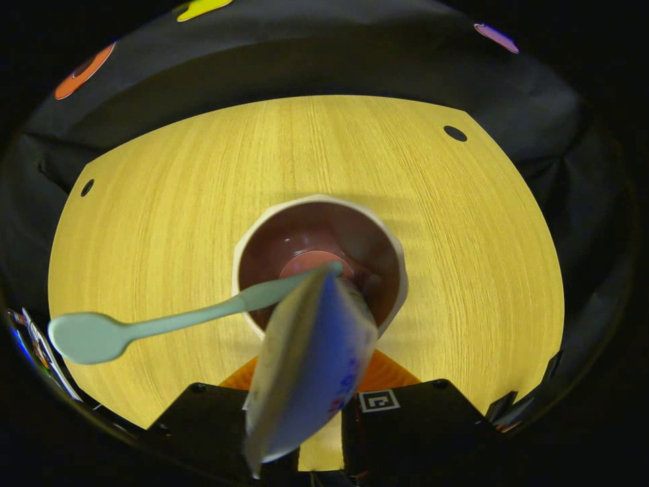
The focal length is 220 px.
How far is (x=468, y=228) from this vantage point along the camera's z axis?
305 mm

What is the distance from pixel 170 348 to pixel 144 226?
0.241m

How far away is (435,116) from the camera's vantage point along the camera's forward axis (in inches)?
15.35

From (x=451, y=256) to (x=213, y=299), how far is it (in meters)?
0.359

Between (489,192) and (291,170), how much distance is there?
0.385 m

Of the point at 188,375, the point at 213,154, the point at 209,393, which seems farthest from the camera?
the point at 213,154

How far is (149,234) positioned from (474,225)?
0.560 m

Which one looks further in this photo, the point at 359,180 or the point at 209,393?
the point at 359,180

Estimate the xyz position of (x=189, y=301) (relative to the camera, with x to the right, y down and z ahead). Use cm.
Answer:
(-19.6, 9.4, 26.1)

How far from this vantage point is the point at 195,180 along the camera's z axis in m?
0.315

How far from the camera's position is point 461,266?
28.7 cm

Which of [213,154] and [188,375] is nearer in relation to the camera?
[188,375]

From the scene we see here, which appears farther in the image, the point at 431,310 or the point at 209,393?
the point at 431,310

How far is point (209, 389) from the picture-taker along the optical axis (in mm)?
59

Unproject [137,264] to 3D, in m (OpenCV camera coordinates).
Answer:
(-0.322, 0.037, 0.267)

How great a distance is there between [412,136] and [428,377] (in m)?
0.480

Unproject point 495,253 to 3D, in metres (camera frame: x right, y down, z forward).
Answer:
(0.303, 0.018, 0.295)

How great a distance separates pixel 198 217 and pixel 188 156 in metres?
0.166

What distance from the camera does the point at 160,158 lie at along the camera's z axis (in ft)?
1.099

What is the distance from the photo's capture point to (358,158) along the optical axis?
0.333 metres

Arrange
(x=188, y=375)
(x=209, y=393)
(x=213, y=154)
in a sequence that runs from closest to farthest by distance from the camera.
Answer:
1. (x=209, y=393)
2. (x=188, y=375)
3. (x=213, y=154)

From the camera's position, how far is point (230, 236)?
291 mm

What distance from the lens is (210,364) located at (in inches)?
8.91
